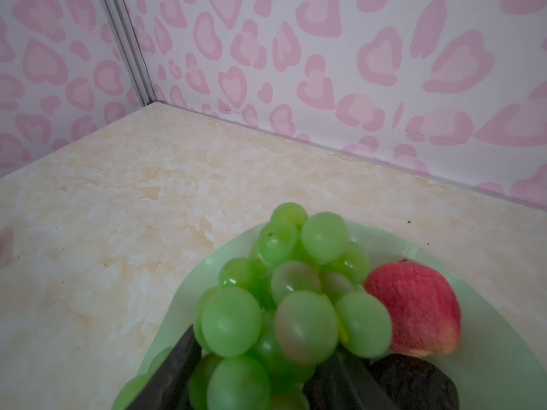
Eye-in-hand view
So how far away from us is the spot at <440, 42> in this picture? 283 mm.
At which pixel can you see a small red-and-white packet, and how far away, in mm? No small red-and-white packet in this image.
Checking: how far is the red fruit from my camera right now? 144 mm.
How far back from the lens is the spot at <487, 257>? 254 mm.
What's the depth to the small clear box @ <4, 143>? Can't see any small clear box.
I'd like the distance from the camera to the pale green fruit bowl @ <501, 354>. 142 mm.
